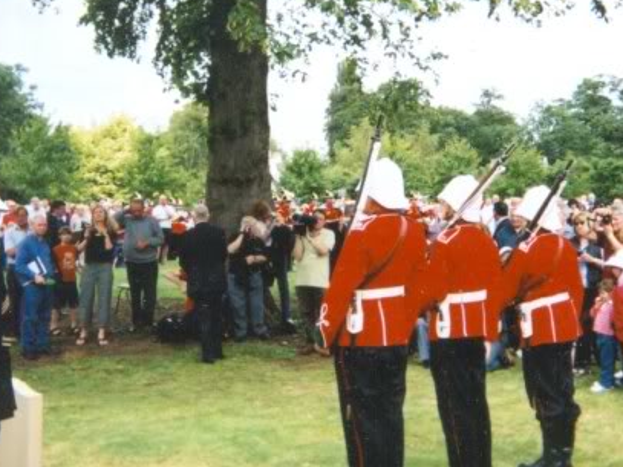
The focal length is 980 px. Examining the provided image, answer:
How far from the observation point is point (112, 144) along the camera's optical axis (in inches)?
2340

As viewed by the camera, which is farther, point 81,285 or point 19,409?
point 81,285

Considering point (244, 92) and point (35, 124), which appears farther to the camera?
point (35, 124)

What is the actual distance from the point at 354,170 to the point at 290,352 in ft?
148

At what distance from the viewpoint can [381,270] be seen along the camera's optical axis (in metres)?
6.26

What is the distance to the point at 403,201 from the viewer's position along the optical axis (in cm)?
643

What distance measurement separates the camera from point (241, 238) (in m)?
14.4

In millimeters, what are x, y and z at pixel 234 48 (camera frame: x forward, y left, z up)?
(15484, 1203, 2922)

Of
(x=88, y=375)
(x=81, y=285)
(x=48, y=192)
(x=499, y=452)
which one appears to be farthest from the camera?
(x=48, y=192)

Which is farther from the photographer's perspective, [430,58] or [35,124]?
[35,124]

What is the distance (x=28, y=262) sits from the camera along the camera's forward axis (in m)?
13.4

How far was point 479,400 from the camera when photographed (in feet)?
22.9

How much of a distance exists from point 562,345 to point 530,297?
436 mm

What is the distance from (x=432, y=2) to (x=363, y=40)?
6.40 feet

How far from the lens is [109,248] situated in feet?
47.7

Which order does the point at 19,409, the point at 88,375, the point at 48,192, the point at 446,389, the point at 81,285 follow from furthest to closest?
the point at 48,192
the point at 81,285
the point at 88,375
the point at 446,389
the point at 19,409

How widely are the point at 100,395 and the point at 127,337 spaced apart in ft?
13.3

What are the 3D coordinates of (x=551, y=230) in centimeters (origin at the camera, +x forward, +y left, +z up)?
(752, -187, 2)

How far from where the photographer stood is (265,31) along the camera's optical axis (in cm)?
1244

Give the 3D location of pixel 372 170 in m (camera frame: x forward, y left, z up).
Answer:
(6.47, -0.41, 0.42)

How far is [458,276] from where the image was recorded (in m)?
7.03

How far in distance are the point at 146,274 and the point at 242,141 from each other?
258cm

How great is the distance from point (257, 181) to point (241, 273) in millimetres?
1874
